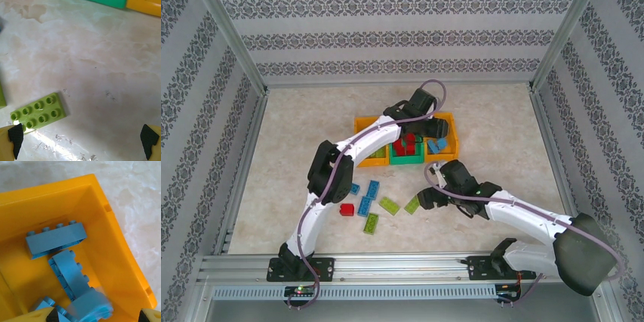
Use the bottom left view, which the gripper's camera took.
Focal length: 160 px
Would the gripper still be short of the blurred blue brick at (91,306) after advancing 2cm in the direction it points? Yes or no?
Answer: Yes
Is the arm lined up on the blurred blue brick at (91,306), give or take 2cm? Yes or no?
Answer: No
